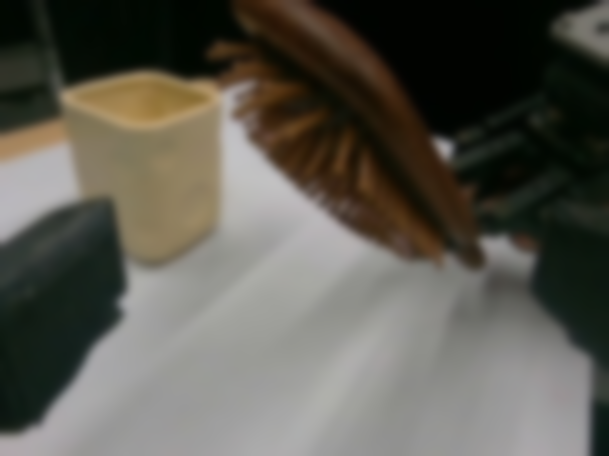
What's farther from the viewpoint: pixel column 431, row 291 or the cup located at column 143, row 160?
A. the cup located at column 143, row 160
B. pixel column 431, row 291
B. pixel column 431, row 291
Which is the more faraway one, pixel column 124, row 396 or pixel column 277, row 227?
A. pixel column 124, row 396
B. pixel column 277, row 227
B. pixel column 277, row 227
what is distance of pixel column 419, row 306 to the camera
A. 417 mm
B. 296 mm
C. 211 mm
B. 296 mm
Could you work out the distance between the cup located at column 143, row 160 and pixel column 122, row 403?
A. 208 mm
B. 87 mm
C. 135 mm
C. 135 mm
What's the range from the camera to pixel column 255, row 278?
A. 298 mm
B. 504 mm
A. 298 mm
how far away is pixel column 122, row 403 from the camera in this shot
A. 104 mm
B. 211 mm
B. 211 mm
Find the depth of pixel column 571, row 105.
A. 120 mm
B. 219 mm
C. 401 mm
B. 219 mm
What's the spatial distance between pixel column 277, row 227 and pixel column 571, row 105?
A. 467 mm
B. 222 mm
B. 222 mm
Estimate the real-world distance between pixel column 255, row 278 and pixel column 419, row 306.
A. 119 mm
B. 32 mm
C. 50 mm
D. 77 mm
A. 119 mm
